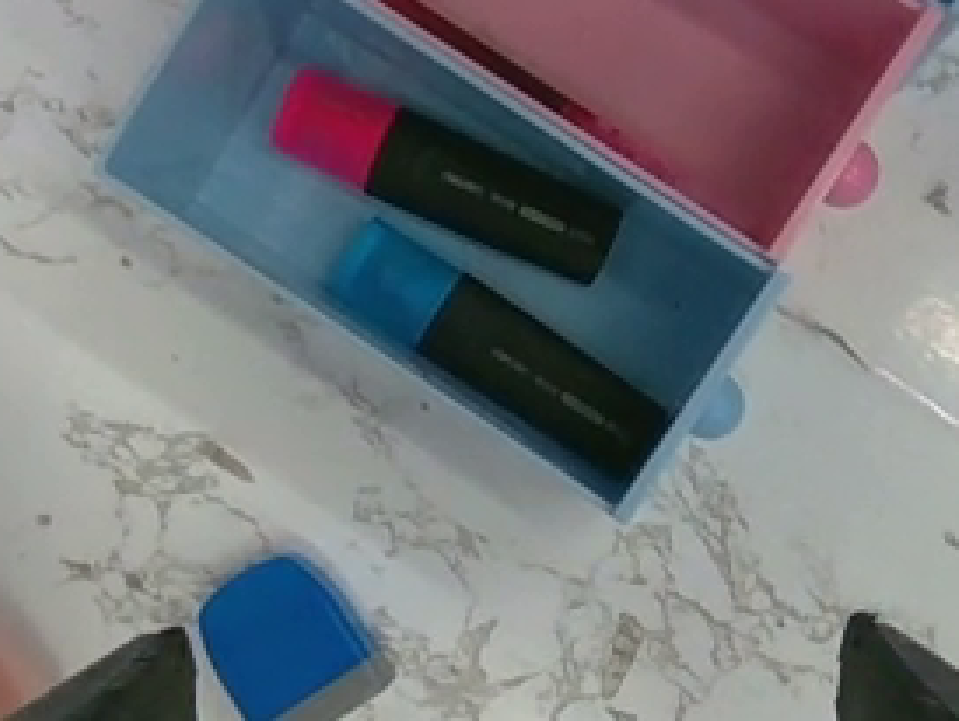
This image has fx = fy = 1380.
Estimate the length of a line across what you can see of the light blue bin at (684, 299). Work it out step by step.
Physical size ≈ 17.9 cm
Edges: (174, 46), (732, 414)
Size in the image = sqrt((732 - 174)^2 + (414 - 46)^2) = 668 px
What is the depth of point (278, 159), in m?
0.421
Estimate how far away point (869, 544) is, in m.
0.417
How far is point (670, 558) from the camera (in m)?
0.421
